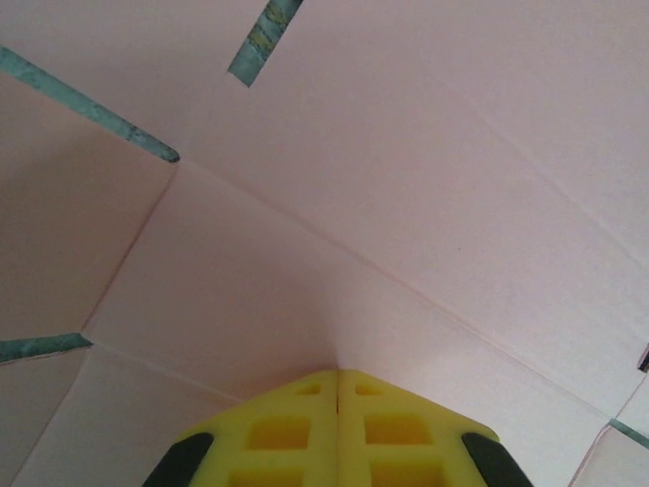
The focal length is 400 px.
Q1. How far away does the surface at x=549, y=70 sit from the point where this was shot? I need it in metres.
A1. 0.096 m or so.

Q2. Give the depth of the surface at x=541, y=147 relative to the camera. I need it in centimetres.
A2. Its depth is about 10.0 cm.

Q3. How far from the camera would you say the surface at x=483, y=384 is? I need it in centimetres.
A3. Roughly 10.9 cm from the viewpoint.

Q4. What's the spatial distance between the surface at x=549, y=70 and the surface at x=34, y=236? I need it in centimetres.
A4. roughly 11.7 cm

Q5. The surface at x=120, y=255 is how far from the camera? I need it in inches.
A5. I'd estimate 3.0 in.

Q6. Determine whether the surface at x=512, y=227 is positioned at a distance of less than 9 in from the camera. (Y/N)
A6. Y

